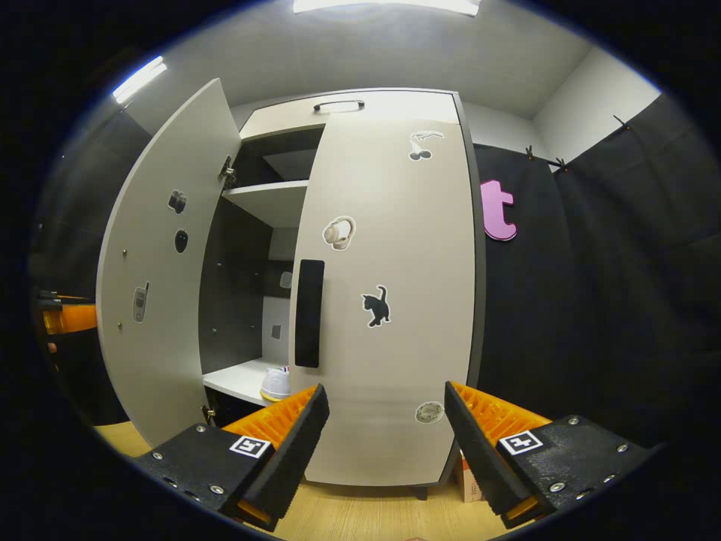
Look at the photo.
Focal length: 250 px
Question: For this photo, is the spot at <415, 120> or the spot at <511, 318> closer to the camera?
Answer: The spot at <415, 120>.

Question: For this photo, is the spot at <215, 183> or the spot at <460, 419> closer to the camera?
Answer: The spot at <460, 419>.

Question: How far is the spot at <215, 183> from the spot at <321, 293>?
Answer: Approximately 400 mm.

Question: What's the distance to the spot at <426, 340> from the camera position?
Answer: Approximately 308 mm.

Question: Quick check: how far is the spot at <511, 318> from the spot at <426, 340>?
Answer: Approximately 588 mm.

Question: Determine the distance from the spot at <301, 317> to the spot at <460, 419>.
Answer: Approximately 241 mm.

